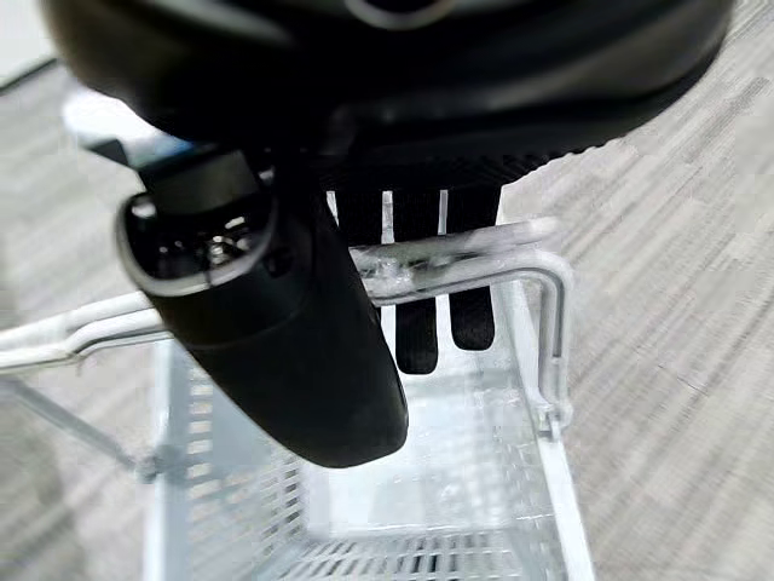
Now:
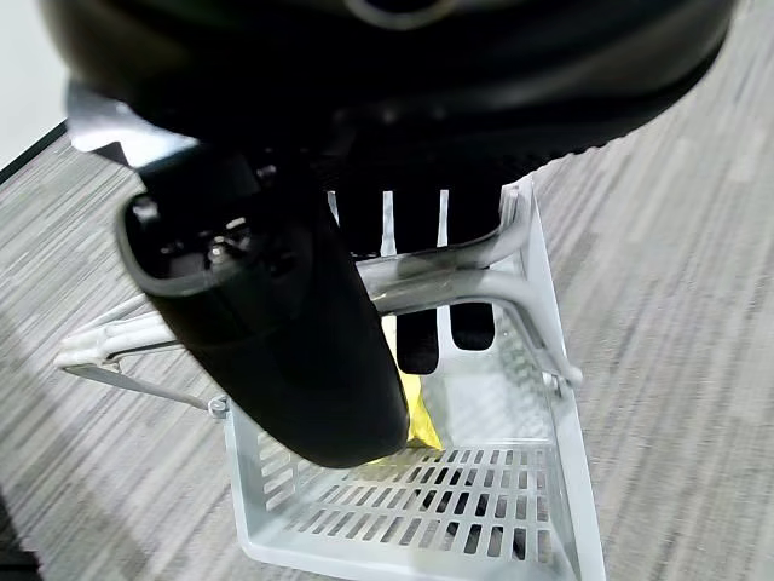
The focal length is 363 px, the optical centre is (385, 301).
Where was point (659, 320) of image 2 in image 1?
[633, 399]
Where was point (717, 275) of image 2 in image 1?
[707, 371]
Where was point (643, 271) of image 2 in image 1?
[634, 345]
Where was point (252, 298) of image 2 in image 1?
on the gripper
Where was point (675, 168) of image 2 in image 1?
[704, 248]
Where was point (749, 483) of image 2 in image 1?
out of view
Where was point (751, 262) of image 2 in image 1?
[746, 368]
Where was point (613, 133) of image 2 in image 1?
on the gripper
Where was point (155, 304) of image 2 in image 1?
on the gripper
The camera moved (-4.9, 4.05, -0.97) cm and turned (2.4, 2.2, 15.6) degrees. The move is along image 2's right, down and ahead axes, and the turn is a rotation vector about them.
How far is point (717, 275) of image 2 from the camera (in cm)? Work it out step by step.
Same point in image 1: (707, 371)
Lens distortion: small
Without the rotation = (707, 371) rotated by (-2.4, -2.2, -15.6) degrees = (693, 299)
Disparity in x = 693 - 717 = -24 px
Pixels from centre = 693 - 385 = 308 px
Depth = (focal length * move right - pixels from centre * move ahead) / disparity = (363 * (-4.9) - 308 * (-0.97)) / (-24) = (-1778.7 - (-298.76)) / (-24) = -1479.94 / (-24) = 61.7 cm
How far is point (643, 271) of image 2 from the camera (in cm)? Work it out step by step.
Same point in image 1: (634, 345)
Lens distortion: small
Without the rotation = (634, 345) rotated by (-2.4, -2.2, -15.6) degrees = (619, 294)
Disparity in x = 619 - 643 = -24 px
Pixels from centre = 619 - 385 = 234 px
Depth = (focal length * move right - pixels from centre * move ahead) / disparity = (363 * (-4.9) - 234 * (-0.97)) / (-24) = (-1778.7 - (-226.98)) / (-24) = -1551.72 / (-24) = 64.7 cm
